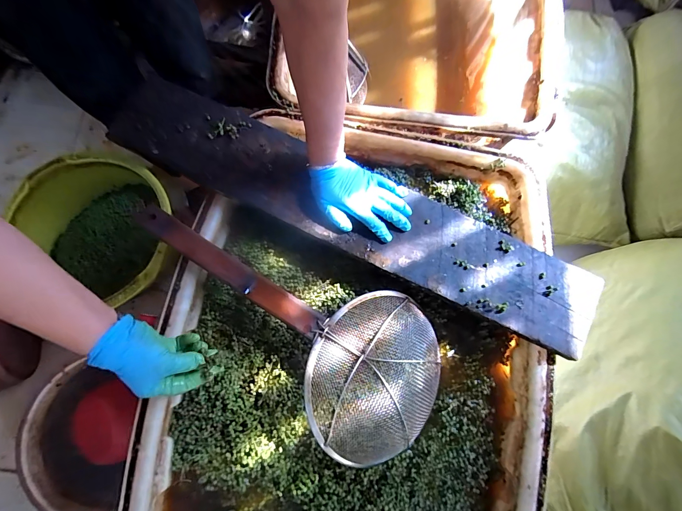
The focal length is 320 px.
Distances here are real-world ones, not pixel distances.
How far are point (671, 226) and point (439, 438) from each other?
84.1 cm

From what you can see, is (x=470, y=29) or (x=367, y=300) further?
(x=470, y=29)

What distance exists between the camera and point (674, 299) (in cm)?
69.8

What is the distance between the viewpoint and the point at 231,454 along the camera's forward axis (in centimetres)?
49.7

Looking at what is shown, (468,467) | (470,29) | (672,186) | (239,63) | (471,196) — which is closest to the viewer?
(468,467)

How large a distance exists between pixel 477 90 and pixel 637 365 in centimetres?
77.4

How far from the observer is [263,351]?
53.1 centimetres

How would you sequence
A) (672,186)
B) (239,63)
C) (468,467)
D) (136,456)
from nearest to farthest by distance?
1. (136,456)
2. (468,467)
3. (672,186)
4. (239,63)

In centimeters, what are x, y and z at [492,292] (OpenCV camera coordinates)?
(23.5, 5.7, 50.2)

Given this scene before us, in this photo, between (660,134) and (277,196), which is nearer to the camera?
(277,196)

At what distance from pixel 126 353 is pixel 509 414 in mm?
578

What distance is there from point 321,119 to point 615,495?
840mm

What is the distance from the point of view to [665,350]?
2.107ft

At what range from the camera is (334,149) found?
0.459 m

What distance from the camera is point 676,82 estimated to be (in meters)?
0.819

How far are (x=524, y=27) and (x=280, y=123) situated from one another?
23.56 inches

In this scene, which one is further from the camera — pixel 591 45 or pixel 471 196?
pixel 591 45

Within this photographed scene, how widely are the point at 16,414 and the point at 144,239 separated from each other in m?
0.575

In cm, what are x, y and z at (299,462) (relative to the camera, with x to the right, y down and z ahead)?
(-6.4, 31.4, 49.0)

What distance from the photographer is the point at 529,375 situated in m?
0.515

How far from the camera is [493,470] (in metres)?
0.510

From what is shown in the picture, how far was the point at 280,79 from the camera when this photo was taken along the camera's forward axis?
0.600m

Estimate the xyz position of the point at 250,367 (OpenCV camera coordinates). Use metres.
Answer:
(-0.148, 0.182, 0.528)
